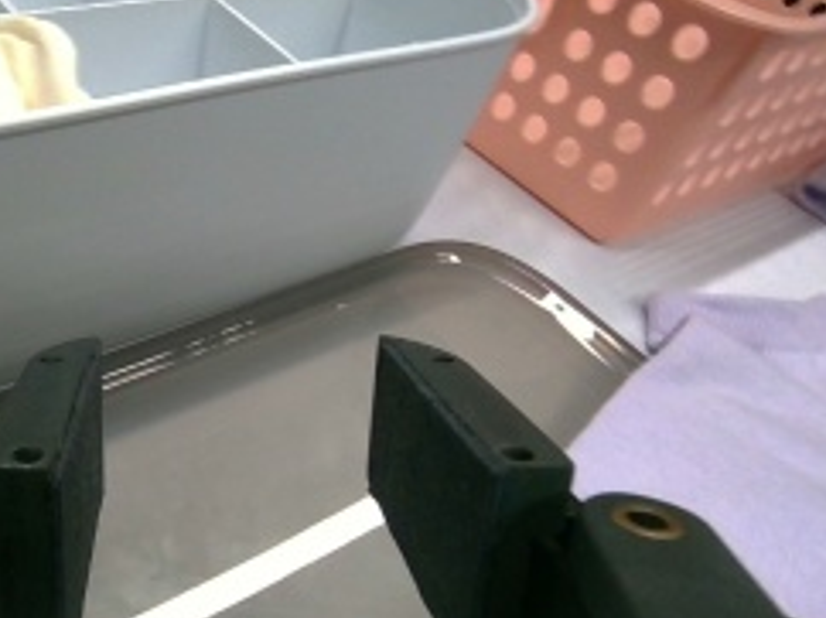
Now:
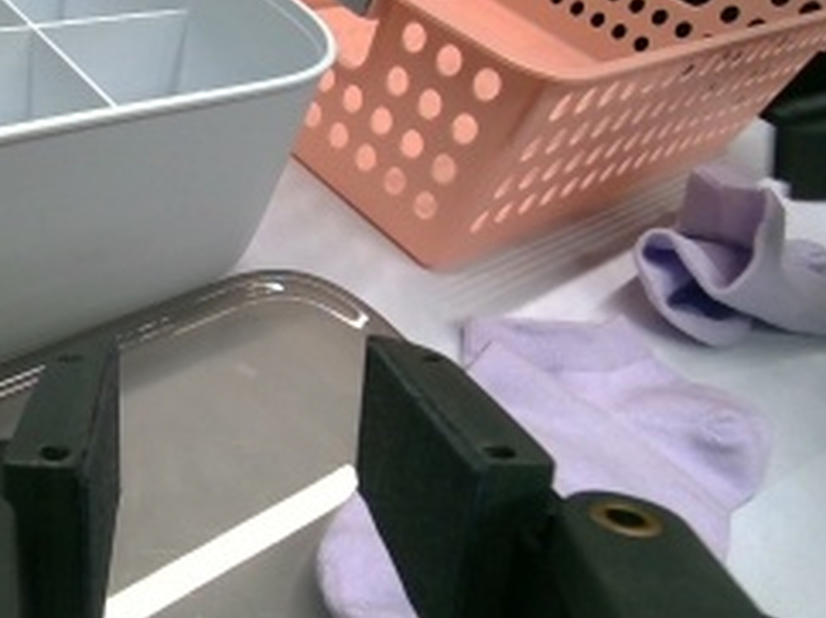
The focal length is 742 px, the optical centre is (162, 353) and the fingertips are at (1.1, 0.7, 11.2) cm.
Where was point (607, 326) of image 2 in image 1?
[811, 304]
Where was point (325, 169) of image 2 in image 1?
[486, 143]
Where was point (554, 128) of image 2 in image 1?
[762, 89]
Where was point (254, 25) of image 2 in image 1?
out of view
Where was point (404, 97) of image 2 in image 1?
[586, 62]
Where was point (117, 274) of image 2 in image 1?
[283, 243]
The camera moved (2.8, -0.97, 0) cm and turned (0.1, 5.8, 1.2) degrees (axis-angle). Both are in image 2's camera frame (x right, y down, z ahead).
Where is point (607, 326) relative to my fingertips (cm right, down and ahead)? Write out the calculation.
In image 1: (811, 304)
Lens distortion: small
Corrected for the turn = (811, 304) rotated by (-0.1, -5.8, -1.2) degrees = (688, 297)
Disparity in x = 688 - 607 = 81 px
Pixels from centre = 688 - 162 = 526 px
Depth = (focal length * move right - pixels from centre * move ahead) / disparity = (742 * 2.8 - 526 * 0) / 81 = (2077.6 - 0) / 81 = 2077.6 / 81 = 25.6 cm
Right of the camera: about 15.5 cm
Down from the camera: about -1.0 cm
Offset = (right, down, depth) - fingertips = (15.5, -1.0, 25.6) - (1.1, 0.7, 11.2) = (14.4, -1.7, 14.4) cm
Is that point where the fingertips would close? no
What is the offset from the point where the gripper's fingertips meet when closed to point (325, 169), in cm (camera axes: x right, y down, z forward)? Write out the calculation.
In image 1: (486, 143)
Lens distortion: small
Corrected for the turn = (486, 143) rotated by (-0.1, -5.8, -1.2) degrees = (396, 146)
Disparity in x = 396 - 325 = 71 px
Pixels from centre = 396 - 162 = 234 px
Depth = (focal length * move right - pixels from centre * move ahead) / disparity = (742 * 2.8 - 234 * 0) / 71 = (2077.6 - 0) / 71 = 2077.6 / 71 = 29.3 cm
Right of the camera = (x - centre x) * depth / focal length = (325 - 162) * 29.3 / 742 = 6.4 cm
Down from the camera = (y - centre y) * depth / focal length = (169 - 353) * 29.3 / 742 = -7.3 cm
Offset = (right, down, depth) - fingertips = (6.4, -7.3, 29.3) - (1.1, 0.7, 11.2) = (5.3, -8.0, 18.1) cm
Is that point where the fingertips would close? no
